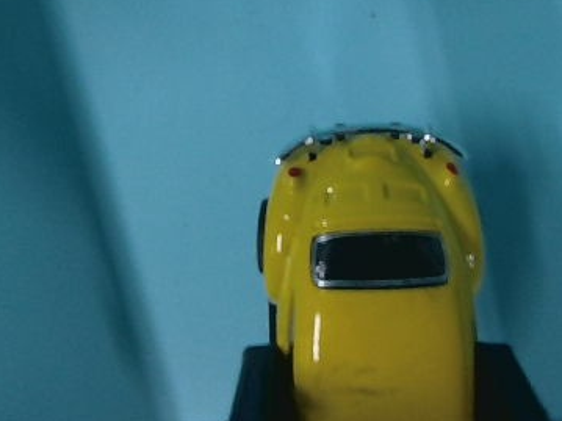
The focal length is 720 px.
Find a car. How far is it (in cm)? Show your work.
Location: (371, 240)
Opposite edges: (271, 313), (473, 313)
Span in pixels = 473 - 271 = 202 px
Real span: about 4.3 cm
Distance = focal length * real span / span in pixels = 720 * 4.3 / 202 = 15.3 cm
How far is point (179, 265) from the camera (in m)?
0.203
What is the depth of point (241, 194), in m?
0.201
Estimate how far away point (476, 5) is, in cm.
19.3
